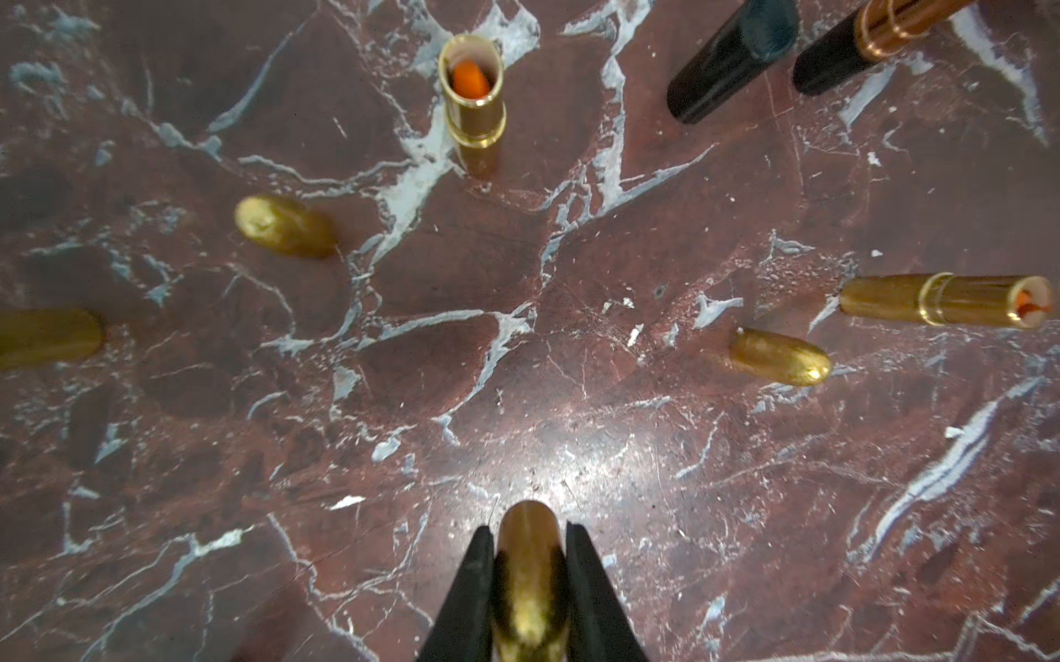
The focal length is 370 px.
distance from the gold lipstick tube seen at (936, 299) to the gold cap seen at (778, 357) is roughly 5.8 centimeters
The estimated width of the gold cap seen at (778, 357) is 1.8 centimeters.
